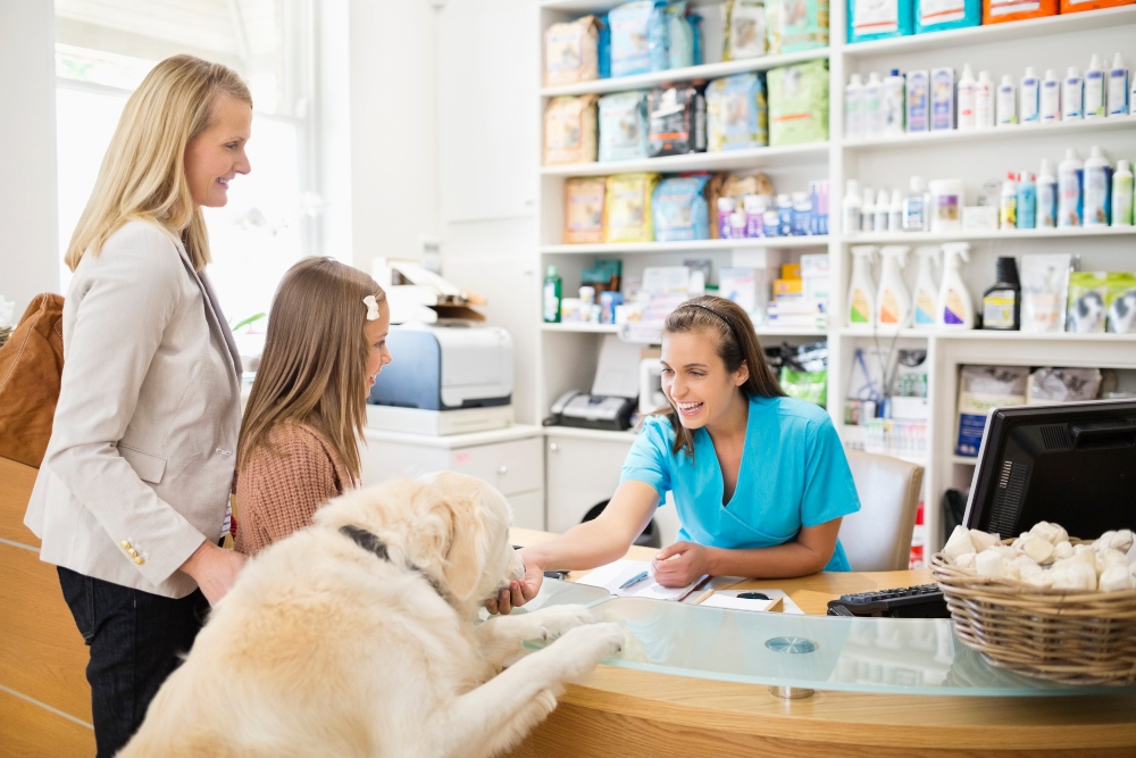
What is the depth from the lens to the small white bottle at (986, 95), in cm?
335.9
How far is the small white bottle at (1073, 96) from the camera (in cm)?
320.1
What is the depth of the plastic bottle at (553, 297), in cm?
442.6
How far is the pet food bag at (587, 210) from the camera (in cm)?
444.9
